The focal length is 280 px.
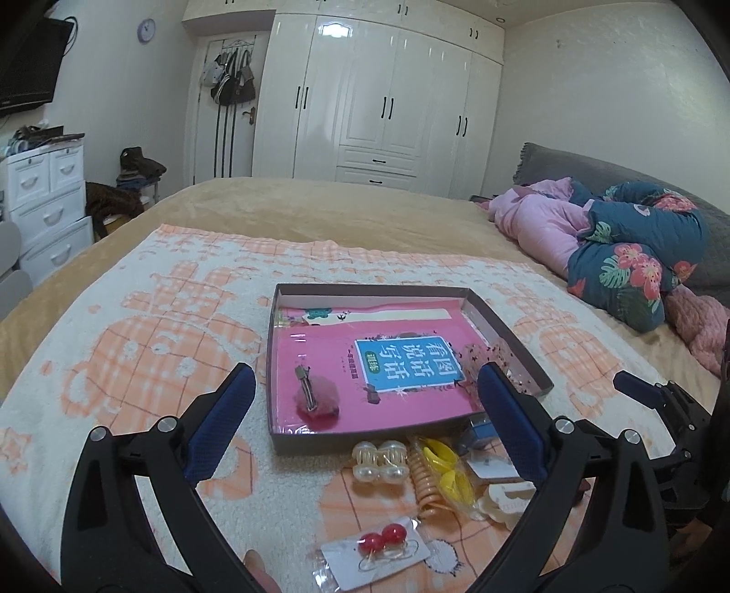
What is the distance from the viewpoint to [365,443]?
0.20 meters

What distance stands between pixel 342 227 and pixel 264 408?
597 millimetres

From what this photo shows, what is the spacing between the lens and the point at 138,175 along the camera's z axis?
1.47 metres

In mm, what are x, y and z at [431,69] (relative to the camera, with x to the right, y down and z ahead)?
(656, -2162, 2056)

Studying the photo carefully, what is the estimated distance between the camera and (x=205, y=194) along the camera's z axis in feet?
3.20

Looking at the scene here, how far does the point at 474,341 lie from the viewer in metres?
0.38

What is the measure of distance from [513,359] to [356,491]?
0.26 m

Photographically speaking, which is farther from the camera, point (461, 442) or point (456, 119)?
point (456, 119)

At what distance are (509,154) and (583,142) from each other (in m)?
0.94

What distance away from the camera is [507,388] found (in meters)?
0.08

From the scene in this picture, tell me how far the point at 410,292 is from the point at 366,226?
1.445ft

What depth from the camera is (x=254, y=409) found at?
233mm

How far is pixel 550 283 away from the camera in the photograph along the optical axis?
2.138 feet

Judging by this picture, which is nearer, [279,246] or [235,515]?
[235,515]

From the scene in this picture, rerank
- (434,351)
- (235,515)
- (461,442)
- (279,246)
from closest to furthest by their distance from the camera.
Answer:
(235,515)
(461,442)
(434,351)
(279,246)

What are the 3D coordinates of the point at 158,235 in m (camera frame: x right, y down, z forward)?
(-0.487, -0.130, 0.525)

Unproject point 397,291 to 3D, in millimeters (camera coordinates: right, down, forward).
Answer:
(48, 1, 413)

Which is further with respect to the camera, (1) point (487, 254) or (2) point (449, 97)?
(2) point (449, 97)

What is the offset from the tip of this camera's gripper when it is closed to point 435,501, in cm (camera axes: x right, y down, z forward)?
(5.2, 12.1, 2.9)

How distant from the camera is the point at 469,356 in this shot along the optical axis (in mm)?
295

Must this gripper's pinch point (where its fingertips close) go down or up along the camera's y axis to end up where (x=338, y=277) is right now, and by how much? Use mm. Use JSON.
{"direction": "up", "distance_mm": 58}

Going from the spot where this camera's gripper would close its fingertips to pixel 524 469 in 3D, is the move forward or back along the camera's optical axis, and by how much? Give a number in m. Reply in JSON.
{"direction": "back", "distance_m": 0.070}

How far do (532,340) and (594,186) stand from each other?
152.7 centimetres

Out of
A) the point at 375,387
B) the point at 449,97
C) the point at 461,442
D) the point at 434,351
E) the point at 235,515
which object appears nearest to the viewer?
the point at 235,515

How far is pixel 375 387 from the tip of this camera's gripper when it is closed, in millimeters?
166

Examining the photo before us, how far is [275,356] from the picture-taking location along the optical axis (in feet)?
0.94
